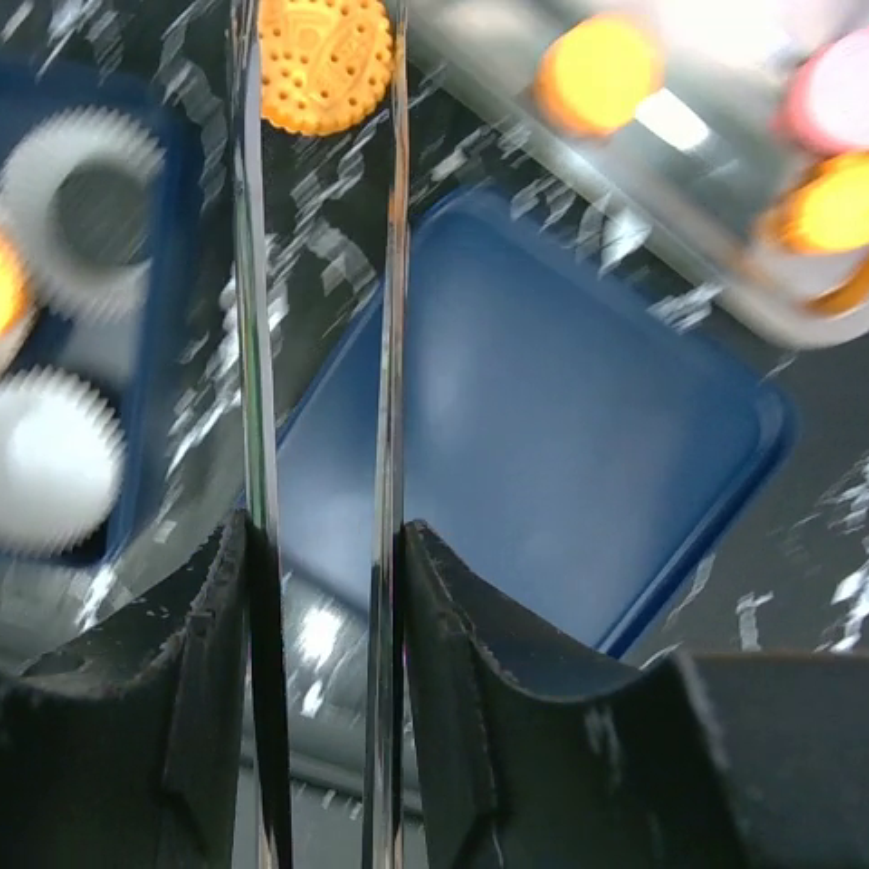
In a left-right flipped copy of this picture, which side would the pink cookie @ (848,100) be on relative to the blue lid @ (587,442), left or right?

left

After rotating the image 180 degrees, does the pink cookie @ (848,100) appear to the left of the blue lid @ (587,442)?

yes

